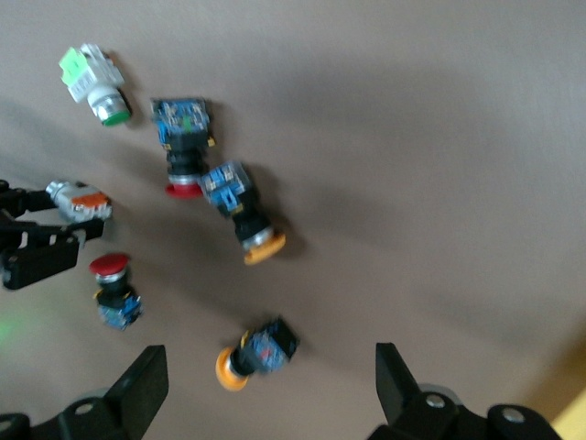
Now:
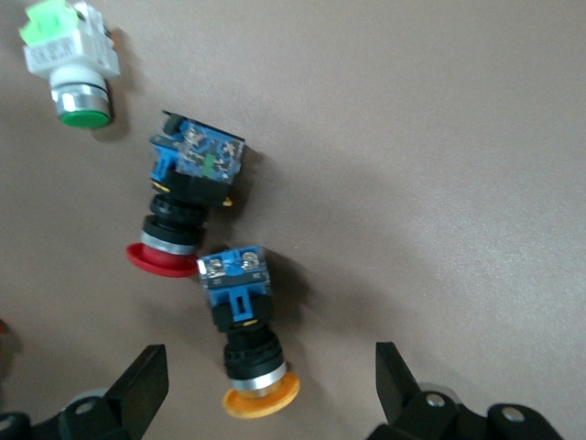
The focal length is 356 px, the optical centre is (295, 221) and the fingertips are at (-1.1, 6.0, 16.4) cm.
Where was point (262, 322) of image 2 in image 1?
[248, 205]
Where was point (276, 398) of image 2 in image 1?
[270, 244]
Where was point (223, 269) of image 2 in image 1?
[213, 181]
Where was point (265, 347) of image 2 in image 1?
[254, 218]
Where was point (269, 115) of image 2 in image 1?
[220, 72]
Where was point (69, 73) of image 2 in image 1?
[96, 94]
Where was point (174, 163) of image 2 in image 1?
[166, 130]
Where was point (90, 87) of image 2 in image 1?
[110, 98]
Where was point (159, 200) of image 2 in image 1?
[169, 155]
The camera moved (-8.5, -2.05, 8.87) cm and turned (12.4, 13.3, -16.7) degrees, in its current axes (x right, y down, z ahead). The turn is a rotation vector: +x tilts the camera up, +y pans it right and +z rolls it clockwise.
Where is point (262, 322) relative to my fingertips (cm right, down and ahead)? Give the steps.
Match in image 1: (248, 205)
Lens distortion: small
Without the rotation = (248, 205) rotated by (-12.4, -13.3, 16.7) degrees = (155, 257)
Disparity in x = 155 - 262 = -107 px
Pixels from centre = 155 - 295 = -140 px
Depth = (focal length * move right - pixels from centre * move ahead) / disparity = (356 * (-8.5) - (-140) * 8.87) / (-107) = (-3026 - (-1241.8)) / (-107) = -1784.2 / (-107) = 16.7 cm
Right of the camera = (x - centre x) * depth / focal length = (262 - 295) * 16.7 / 356 = -1.5 cm
Down from the camera = (y - centre y) * depth / focal length = (322 - 221) * 16.7 / 356 = 4.7 cm
Offset = (right, down, depth) - fingertips = (-1.5, 4.7, 16.7) - (-1.1, 6.0, 16.4) = (-0.4, -1.3, 0.3) cm
Between the fingers? maybe
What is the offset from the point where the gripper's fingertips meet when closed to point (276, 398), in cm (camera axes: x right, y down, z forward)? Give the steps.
Match in image 1: (270, 244)
Lens distortion: small
Without the rotation = (270, 244) rotated by (-12.4, -13.3, 16.7) degrees = (164, 304)
Disparity in x = 164 - 276 = -112 px
Pixels from centre = 164 - 295 = -131 px
Depth = (focal length * move right - pixels from centre * move ahead) / disparity = (356 * (-8.5) - (-131) * 8.87) / (-112) = (-3026 - (-1161.97)) / (-112) = -1864.03 / (-112) = 16.6 cm
Right of the camera = (x - centre x) * depth / focal length = (276 - 295) * 16.6 / 356 = -0.9 cm
Down from the camera = (y - centre y) * depth / focal length = (398 - 221) * 16.6 / 356 = 8.3 cm
Offset = (right, down, depth) - fingertips = (-0.9, 8.3, 16.6) - (-1.1, 6.0, 16.4) = (0.2, 2.3, 0.2) cm
Between the fingers? no
